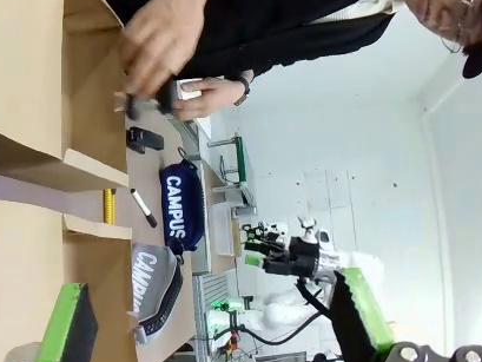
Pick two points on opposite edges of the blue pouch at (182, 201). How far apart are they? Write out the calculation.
True size ≈ 21.1 cm
Edges: (179, 163), (186, 250)
Size in the image = sqrt((186 - 179)^2 + (250 - 163)^2) = 87 px
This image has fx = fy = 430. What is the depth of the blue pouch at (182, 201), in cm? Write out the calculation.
Depth = focal length * true size / size in the image = 430 * 21.1 / 87 = 104.3 cm
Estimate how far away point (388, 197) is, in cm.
352.2
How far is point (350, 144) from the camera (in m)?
3.685
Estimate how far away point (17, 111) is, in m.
0.312
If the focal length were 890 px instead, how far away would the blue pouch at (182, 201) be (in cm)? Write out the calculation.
Depth = focal length * true size / size in the image = 890 * 21.1 / 87 = 215.9 cm
